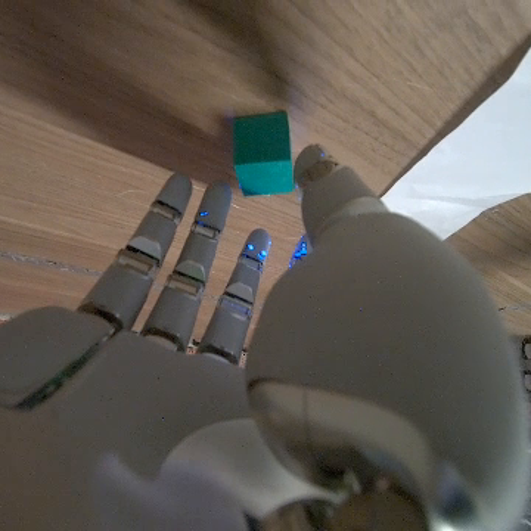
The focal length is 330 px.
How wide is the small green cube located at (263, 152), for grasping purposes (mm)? 26 mm
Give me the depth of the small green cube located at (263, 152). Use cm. 15.0 cm
